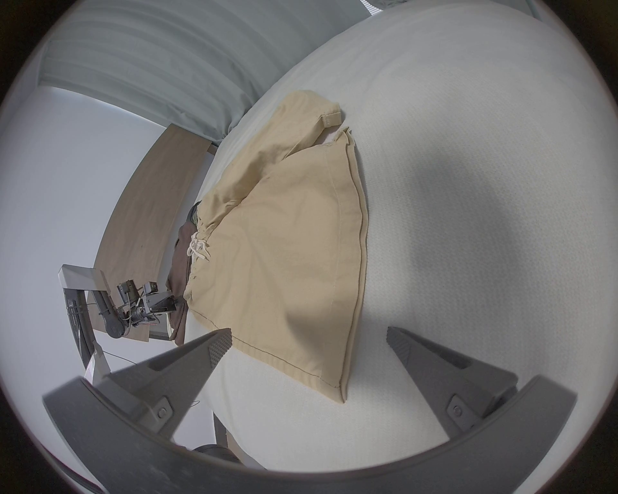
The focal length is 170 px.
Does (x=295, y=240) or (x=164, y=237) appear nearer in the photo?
(x=295, y=240)

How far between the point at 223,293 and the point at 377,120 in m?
0.304

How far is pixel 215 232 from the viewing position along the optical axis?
0.351 metres

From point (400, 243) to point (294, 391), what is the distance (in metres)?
0.142

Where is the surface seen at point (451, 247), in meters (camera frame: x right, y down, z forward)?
(0.079, 0.000, 0.075)

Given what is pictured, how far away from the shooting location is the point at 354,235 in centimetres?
12.2

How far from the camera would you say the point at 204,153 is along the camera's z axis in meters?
1.072

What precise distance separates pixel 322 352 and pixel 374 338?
41 millimetres

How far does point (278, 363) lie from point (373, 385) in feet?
0.291

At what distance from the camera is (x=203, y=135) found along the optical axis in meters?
1.045

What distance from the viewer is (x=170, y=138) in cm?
88.2

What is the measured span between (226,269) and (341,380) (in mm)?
229

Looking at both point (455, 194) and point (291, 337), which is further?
point (291, 337)

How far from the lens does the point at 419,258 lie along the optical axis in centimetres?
8.6

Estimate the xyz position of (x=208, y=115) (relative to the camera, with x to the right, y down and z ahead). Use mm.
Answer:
(-748, -982, 920)

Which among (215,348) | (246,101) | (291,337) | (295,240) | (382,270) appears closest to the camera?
(215,348)

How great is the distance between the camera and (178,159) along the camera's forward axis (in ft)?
3.025

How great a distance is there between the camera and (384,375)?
0.078m

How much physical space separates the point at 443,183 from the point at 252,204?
0.244m

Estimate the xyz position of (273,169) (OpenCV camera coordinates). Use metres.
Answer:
(-0.048, -0.108, 0.214)

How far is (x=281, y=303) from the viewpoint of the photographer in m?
0.152

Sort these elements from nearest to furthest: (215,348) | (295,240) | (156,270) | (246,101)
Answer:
(215,348) → (295,240) → (156,270) → (246,101)

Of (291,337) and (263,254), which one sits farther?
(263,254)
